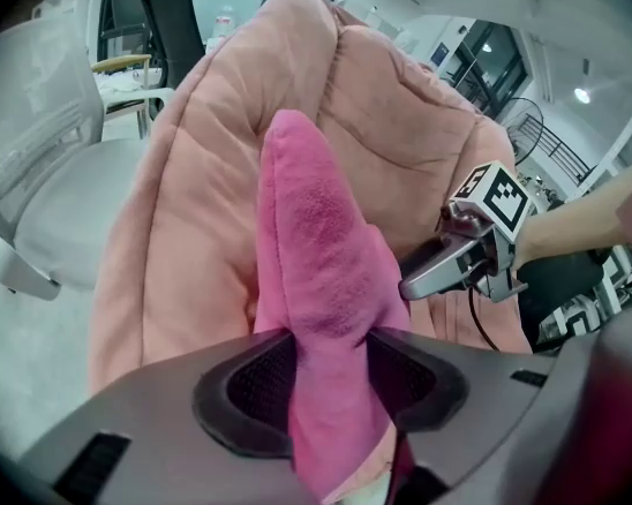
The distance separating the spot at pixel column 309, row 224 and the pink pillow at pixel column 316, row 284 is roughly 3 cm.
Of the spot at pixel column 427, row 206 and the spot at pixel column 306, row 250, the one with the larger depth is the spot at pixel column 427, row 206.
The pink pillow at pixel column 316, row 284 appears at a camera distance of 10 cm.
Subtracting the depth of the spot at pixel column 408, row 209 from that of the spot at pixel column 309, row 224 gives -25 cm.
